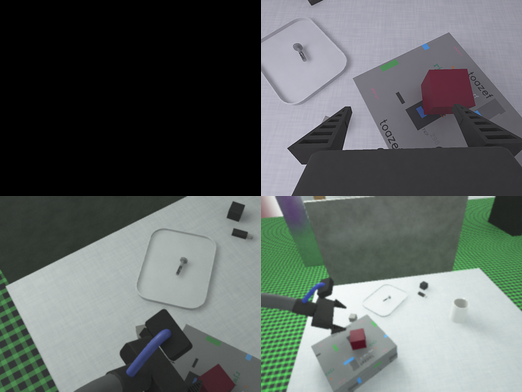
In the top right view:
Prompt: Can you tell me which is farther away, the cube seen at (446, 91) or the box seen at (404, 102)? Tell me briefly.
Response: The box, it's more distant.

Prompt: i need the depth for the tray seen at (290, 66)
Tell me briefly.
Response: Close to 314 millimeters.

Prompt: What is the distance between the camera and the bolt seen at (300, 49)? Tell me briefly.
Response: Roughly 314 millimeters.

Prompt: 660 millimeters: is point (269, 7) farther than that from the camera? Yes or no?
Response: No

